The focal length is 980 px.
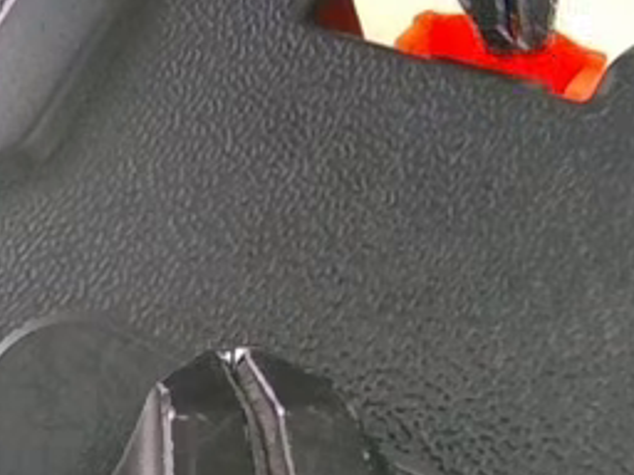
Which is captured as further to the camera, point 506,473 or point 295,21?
point 295,21

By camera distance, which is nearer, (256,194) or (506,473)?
(506,473)

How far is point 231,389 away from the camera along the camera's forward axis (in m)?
0.086

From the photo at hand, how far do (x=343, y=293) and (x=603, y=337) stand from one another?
0.088ft

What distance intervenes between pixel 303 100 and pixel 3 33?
0.045 m

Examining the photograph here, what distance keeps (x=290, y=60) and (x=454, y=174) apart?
0.026 meters

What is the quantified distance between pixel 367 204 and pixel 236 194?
0.051ft

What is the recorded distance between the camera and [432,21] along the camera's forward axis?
14.8cm

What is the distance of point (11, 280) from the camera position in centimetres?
11.7

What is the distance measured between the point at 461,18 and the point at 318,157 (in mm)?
41

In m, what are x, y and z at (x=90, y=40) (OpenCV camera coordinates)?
(-0.030, -0.026, 0.131)

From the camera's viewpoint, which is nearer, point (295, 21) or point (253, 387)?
point (253, 387)

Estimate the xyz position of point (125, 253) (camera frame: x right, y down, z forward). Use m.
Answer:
(-0.023, 0.002, 0.116)

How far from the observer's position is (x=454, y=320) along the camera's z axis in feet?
0.349

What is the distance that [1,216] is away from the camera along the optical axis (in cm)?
12.2

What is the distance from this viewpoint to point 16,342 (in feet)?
0.367

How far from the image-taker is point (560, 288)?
0.352 ft

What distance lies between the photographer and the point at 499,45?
0.467 ft

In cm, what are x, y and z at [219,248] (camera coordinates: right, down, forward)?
(-1.1, 0.1, 11.4)

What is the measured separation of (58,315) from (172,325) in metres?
0.015

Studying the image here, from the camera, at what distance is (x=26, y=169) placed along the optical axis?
125 millimetres
